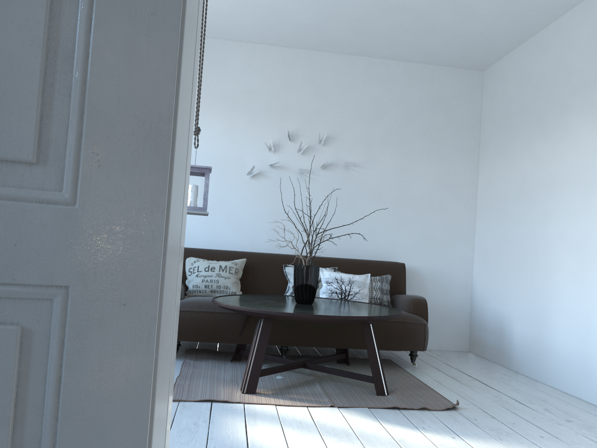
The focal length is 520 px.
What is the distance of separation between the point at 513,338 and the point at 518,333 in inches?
3.0

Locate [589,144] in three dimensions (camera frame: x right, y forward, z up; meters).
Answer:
(2.01, 3.57, 0.61)

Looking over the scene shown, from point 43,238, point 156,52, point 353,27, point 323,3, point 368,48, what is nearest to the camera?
point 43,238

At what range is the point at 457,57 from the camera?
4.92 metres

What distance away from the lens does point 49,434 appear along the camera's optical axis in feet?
2.36

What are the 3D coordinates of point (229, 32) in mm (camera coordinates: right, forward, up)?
(-625, 4714, 1828)

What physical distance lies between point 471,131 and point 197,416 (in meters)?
3.93

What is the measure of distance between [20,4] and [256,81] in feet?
14.2

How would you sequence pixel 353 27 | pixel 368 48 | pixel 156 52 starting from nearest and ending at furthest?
pixel 156 52 → pixel 353 27 → pixel 368 48

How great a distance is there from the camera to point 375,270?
473 cm

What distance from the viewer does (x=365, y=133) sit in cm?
502

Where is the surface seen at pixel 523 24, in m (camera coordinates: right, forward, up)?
(1.82, 4.17, 1.69)

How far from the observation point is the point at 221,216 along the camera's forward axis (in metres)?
4.81

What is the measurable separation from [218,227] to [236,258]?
0.41 meters

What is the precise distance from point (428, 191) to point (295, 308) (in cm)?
244

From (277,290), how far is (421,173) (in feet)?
6.06

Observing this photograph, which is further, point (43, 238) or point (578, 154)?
point (578, 154)

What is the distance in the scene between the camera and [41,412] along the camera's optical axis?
2.37 ft

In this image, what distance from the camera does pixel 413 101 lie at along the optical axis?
510 centimetres

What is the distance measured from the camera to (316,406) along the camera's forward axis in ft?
9.42

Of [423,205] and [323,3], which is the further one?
[423,205]

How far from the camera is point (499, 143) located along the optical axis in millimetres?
4795
